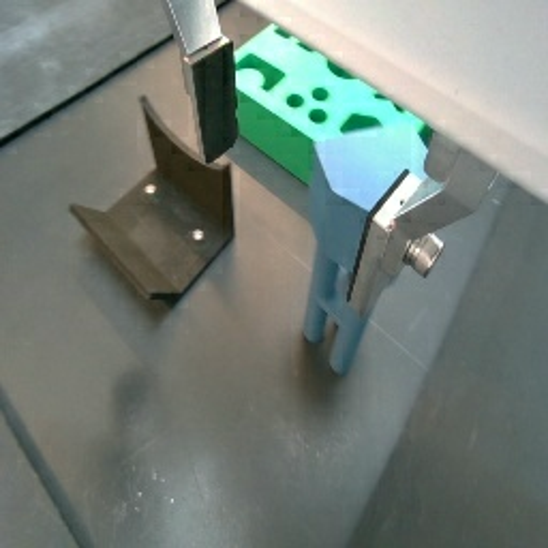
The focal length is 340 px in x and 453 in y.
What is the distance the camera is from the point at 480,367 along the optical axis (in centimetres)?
25.5

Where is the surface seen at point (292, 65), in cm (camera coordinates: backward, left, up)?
(-40.9, -3.0, 19.3)

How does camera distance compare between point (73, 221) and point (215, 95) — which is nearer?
point (215, 95)

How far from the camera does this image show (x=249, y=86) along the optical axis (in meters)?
0.387

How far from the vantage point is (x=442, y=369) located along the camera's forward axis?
277 mm

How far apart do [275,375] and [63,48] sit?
0.443 metres

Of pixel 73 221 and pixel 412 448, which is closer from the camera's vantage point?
pixel 412 448

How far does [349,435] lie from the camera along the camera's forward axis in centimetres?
26.7

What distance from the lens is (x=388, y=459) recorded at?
0.259m

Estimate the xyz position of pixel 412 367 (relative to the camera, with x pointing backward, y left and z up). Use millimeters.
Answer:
(-294, -128, -62)

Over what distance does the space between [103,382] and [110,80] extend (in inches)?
13.69

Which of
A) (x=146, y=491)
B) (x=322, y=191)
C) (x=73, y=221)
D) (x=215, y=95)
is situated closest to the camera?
(x=215, y=95)

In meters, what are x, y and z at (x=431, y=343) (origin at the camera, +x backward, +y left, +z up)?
(-0.304, -0.150, -0.048)

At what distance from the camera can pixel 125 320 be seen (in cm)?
30.7

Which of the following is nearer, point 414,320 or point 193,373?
point 193,373

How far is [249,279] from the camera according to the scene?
330 mm

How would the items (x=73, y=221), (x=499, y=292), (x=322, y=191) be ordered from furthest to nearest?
(x=73, y=221), (x=499, y=292), (x=322, y=191)

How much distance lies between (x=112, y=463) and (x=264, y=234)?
20.8cm

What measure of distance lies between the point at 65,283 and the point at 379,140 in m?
0.300

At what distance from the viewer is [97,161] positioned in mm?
400

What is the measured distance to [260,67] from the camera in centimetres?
42.3

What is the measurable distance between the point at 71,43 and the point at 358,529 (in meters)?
0.547

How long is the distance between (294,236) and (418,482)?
0.202 metres
